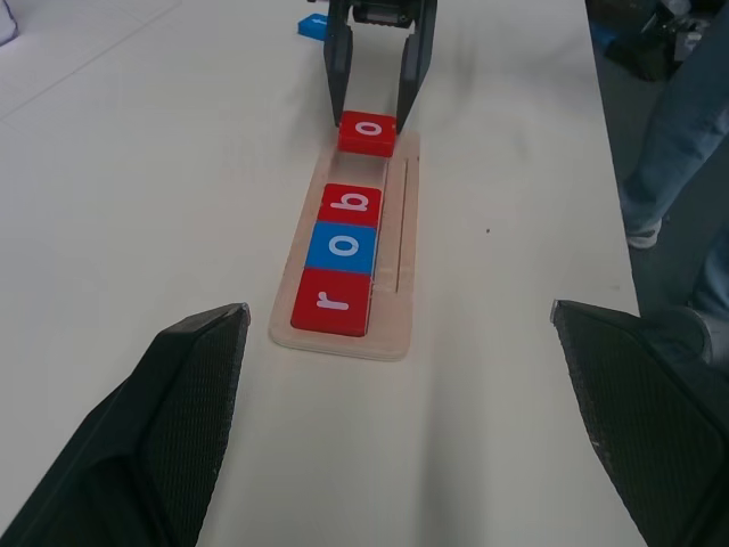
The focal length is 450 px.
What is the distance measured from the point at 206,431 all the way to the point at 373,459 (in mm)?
119

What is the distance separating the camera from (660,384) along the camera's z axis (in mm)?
68

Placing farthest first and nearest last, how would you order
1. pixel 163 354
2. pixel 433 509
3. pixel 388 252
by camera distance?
pixel 388 252
pixel 433 509
pixel 163 354

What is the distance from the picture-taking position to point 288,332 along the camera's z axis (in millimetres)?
211

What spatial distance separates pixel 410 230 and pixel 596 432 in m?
0.18

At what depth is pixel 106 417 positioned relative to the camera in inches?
2.40

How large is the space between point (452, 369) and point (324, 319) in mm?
64

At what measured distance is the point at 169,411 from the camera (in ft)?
0.21

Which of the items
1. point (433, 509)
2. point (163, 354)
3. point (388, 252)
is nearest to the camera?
point (163, 354)

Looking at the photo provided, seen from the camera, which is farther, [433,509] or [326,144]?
[326,144]

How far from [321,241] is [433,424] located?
10.7 cm

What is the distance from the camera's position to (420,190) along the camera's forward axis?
0.949 ft

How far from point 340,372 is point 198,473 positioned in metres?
0.14

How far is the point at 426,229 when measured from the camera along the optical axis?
0.27 metres

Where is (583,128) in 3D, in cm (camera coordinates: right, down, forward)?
(16.5, -11.1, 35.7)

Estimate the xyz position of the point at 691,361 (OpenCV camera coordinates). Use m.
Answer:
(0.048, 0.014, 0.068)

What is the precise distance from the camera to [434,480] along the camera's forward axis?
0.581ft

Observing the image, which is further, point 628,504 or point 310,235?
point 310,235

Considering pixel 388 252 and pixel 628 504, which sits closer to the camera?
pixel 628 504

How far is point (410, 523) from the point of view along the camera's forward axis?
16.6 cm

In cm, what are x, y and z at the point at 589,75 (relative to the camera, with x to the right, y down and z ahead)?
(19.7, -17.7, 41.5)

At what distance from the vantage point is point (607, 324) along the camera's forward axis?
83 mm
